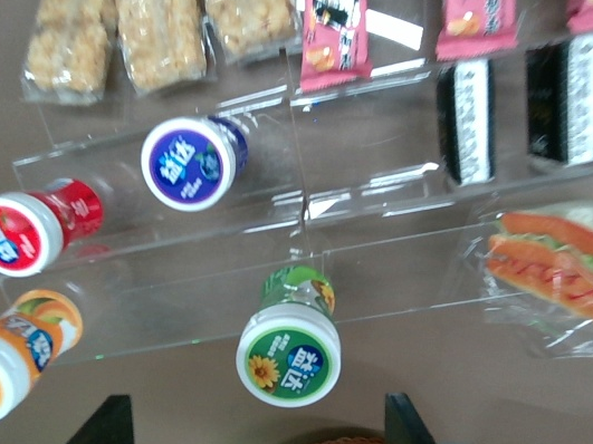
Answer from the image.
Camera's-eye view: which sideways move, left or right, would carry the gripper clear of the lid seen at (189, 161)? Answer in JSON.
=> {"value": "right"}
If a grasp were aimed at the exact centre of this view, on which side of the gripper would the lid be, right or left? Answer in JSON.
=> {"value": "left"}
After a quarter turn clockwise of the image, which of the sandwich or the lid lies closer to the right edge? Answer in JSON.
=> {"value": "the lid"}
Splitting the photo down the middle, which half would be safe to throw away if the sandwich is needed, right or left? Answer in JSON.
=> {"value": "left"}
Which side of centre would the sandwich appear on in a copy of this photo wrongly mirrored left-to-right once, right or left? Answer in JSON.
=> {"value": "left"}
